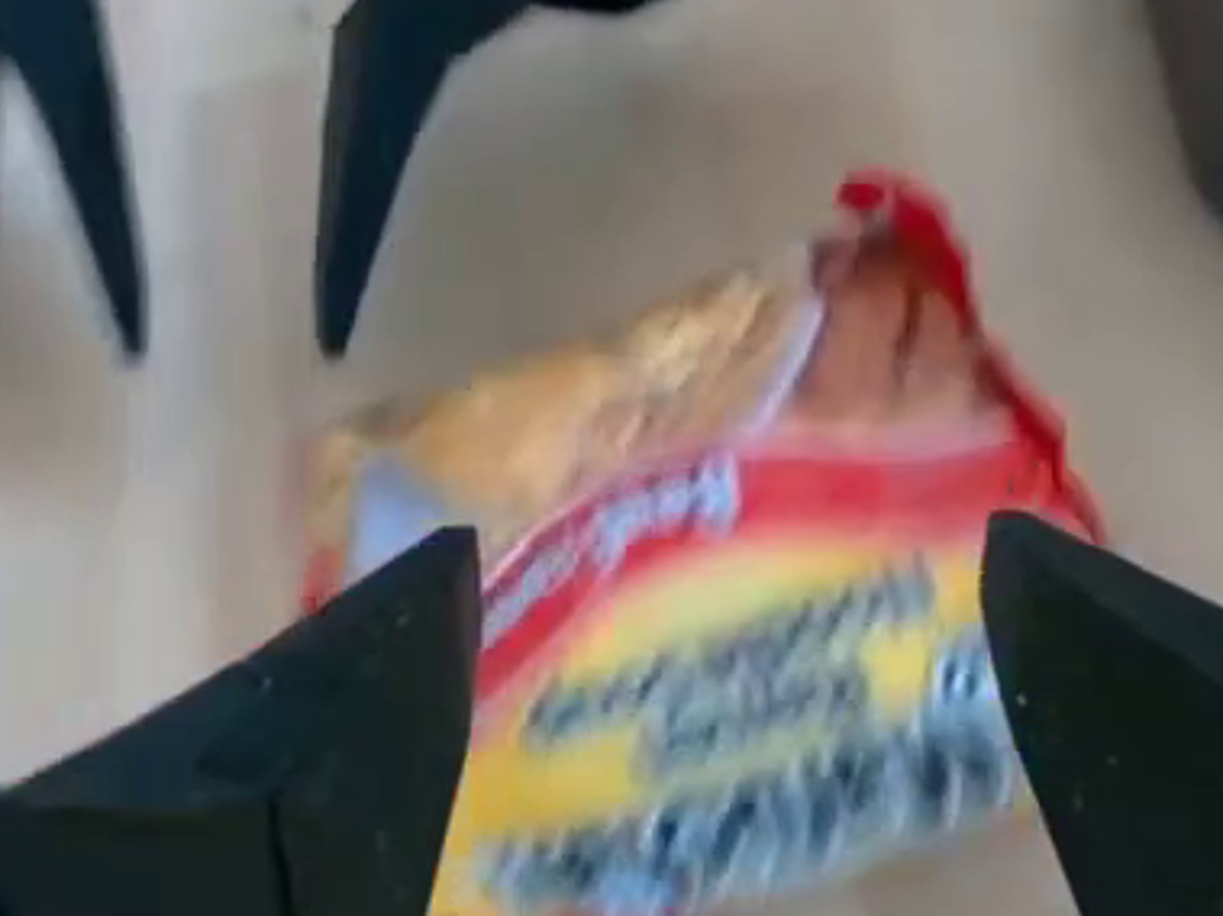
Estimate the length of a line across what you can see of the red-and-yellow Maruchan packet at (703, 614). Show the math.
Physical size: about 9.2 cm
Opposite edges: (590, 343), (815, 882)
Size in pixels = sqrt((815 - 590)^2 + (882 - 343)^2) = 584 px
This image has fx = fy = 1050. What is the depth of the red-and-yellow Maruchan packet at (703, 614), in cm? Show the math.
Distance = focal length * physical size / size in pixels = 1050 * 9.2 / 584 = 16.5 cm
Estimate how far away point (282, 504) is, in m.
0.217
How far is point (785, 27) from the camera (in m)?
0.243
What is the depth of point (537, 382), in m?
0.182
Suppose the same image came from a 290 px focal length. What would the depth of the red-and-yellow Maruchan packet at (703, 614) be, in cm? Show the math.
Distance = focal length * physical size / size in pixels = 290 * 9.2 / 584 = 4.6 cm
